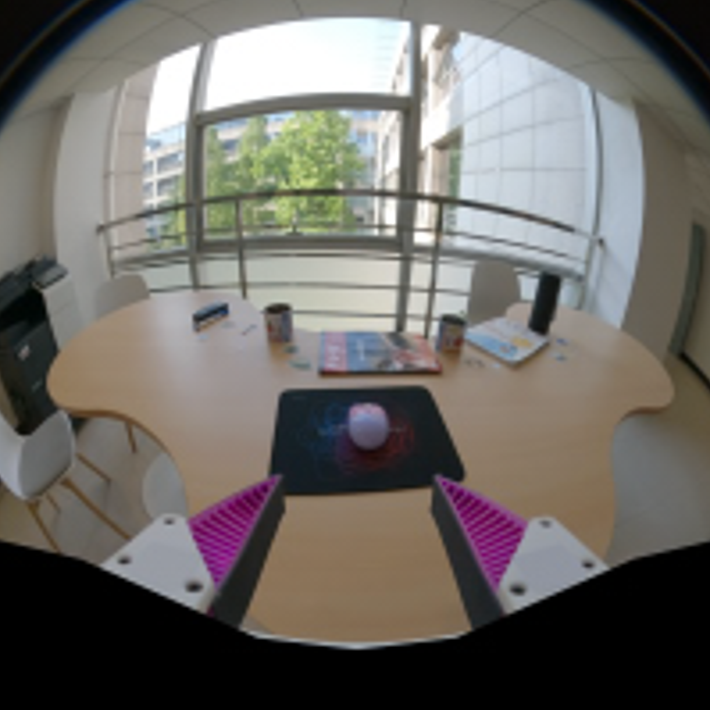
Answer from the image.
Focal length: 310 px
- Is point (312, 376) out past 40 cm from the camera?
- yes
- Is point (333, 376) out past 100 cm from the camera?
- no
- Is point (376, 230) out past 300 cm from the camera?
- no
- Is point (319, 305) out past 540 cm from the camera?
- no
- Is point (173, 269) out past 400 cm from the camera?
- no
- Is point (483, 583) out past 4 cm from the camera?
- yes
